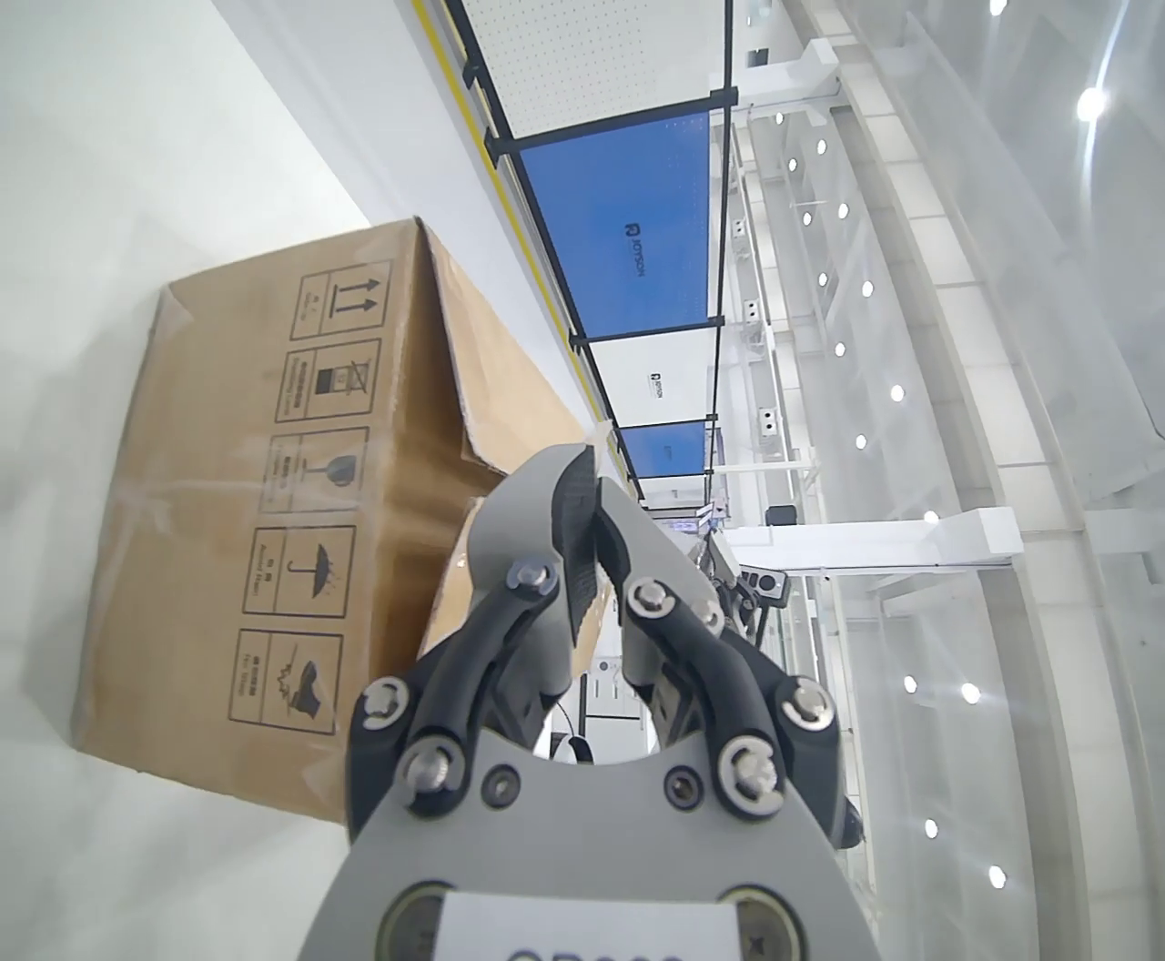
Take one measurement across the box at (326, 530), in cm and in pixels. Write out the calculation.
Physical size ≈ 23.6 cm
Opposite edges: (252, 801), (412, 221)
Size in the image = √((412 − 252)² + (801 − 221)²) = 602 px
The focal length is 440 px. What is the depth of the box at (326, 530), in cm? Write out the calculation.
Distance = focal length × physical size ÷ size in the image = 440 × 23.6 ÷ 602 = 17.2 cm
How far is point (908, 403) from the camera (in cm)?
506.4
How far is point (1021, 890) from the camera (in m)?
3.497
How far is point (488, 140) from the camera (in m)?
2.041
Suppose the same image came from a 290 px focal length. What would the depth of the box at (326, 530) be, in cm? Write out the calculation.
Distance = focal length × physical size ÷ size in the image = 290 × 23.6 ÷ 602 = 11.4 cm
